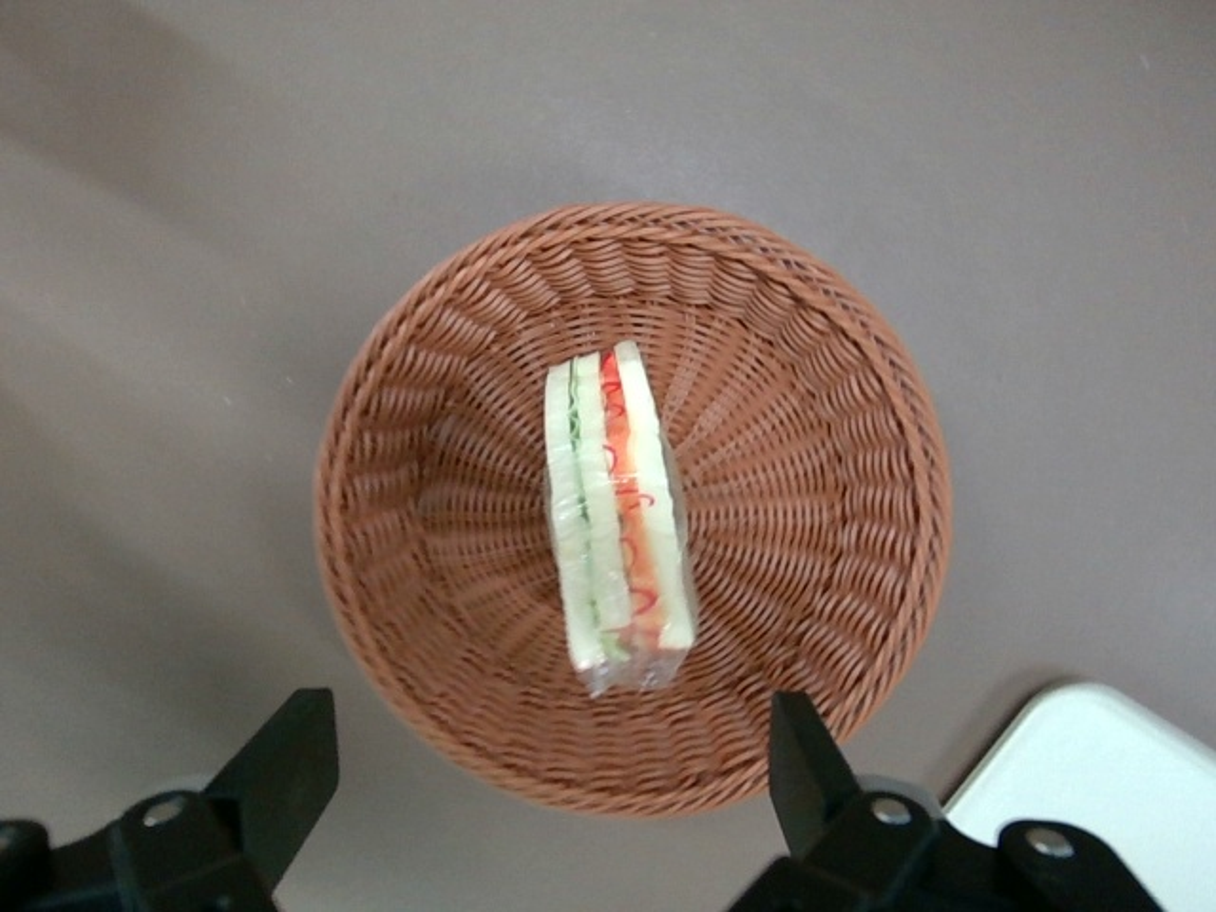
Is the sandwich skinnier than 2.4 cm?
=> No
To sit in the horizontal centre of the image, should the basket near <798, 475> move right or left?
=> left
